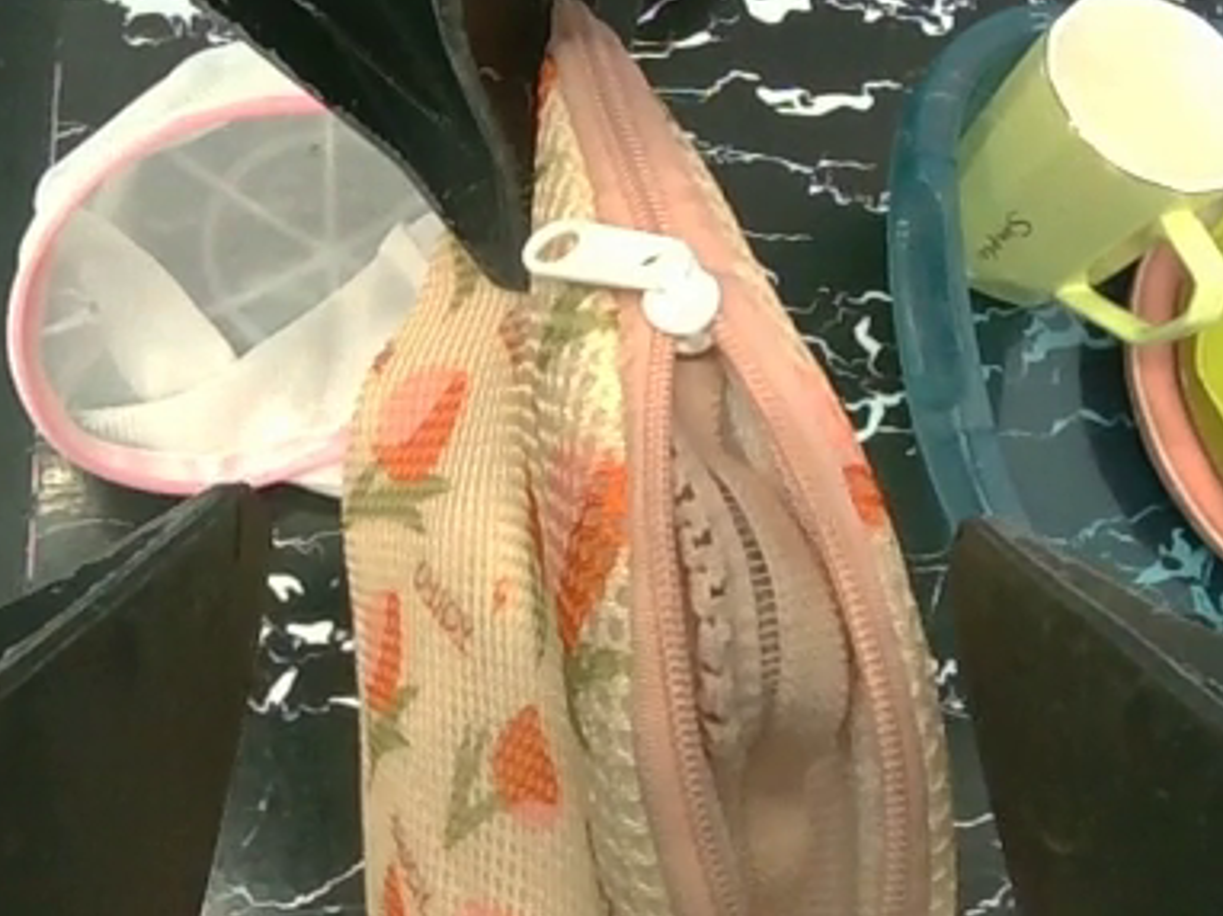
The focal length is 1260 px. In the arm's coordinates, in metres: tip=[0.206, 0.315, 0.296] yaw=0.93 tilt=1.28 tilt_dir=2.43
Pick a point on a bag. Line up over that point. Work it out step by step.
Bag: at (654, 799)
Going straight down, the gripper lands at: (593, 542)
Gap right in the image ≈ -0.002 m
Gap up in the image ≈ -0.031 m
Image right, in the arm's axes = (cos(yaw), sin(yaw)) = (cos(0.93), sin(0.93)) = (0.598, 0.802)
Image up, in the arm's axes = (-sin(yaw), cos(yaw)) = (-0.802, 0.598)
Move = gap right × image right + gap up × image up = -0.002 × (0.598, 0.802) + (-0.031) × (-0.802, 0.598) = (0.024, -0.020) m
New position = tip + move = (0.206, 0.315) + (0.024, -0.020) = (0.230, 0.295) m
Distance to move = √(0.024² + (-0.020)²) = 0.031 m
Already lined up (within 0.02 m)? 0.031 ≥ 0.02, so no
